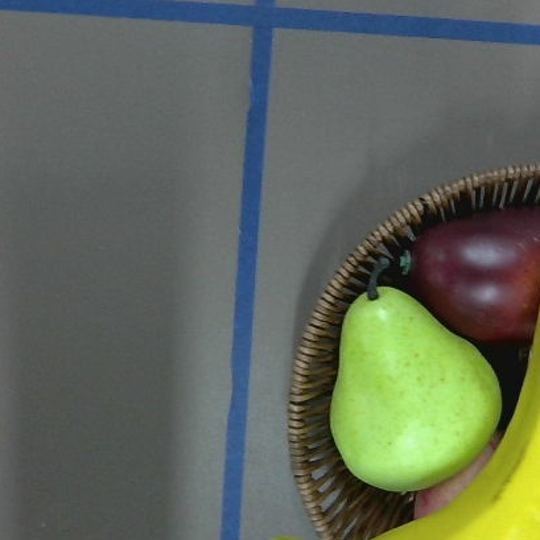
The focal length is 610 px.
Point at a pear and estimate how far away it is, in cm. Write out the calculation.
Location: (416, 391)
Endpoints: (339, 351), (474, 457)
Size in the image = √((474 − 339)² + (457 − 351)²) = 172 px
Real size ≈ 7.0 cm
Depth = focal length × real size / size in the image = 610 × 7.0 / 172 = 24.8 cm
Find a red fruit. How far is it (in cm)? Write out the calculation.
Location: (475, 268)
Endpoints: (458, 332), (492, 211)
Size in the image = √((492 − 458)² + (332 − 211)²) = 126 px
Real size ≈ 5.4 cm
Depth = focal length × real size / size in the image = 610 × 5.4 / 126 = 26.1 cm
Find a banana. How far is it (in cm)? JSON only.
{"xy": [526, 510], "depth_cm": 21.5}
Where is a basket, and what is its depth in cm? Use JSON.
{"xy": [349, 510], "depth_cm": 29.3}
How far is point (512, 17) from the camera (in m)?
0.307
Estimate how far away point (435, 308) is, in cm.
26.4
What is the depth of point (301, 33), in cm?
30.3
